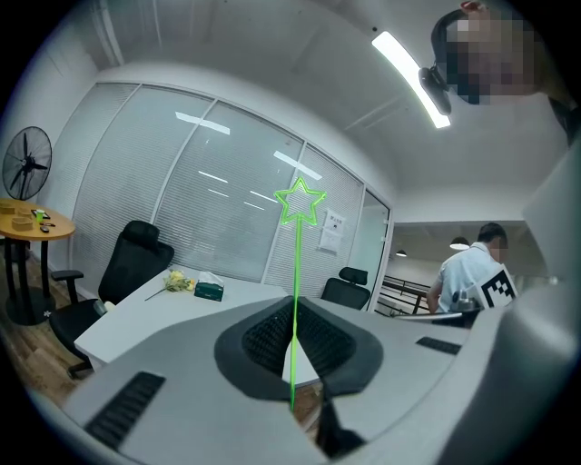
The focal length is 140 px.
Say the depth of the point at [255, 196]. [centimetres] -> I'd estimate 123.3 centimetres.
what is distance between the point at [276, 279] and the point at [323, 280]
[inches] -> I'd say 24.0 inches.
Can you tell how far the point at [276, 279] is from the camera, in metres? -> Estimated at 1.318 metres.
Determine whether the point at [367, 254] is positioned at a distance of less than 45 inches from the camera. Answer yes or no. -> No.
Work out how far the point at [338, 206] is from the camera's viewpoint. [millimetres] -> Roughly 1690 millimetres from the viewpoint.
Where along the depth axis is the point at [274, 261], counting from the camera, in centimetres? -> The point at [274, 261] sits about 131.2 centimetres away.
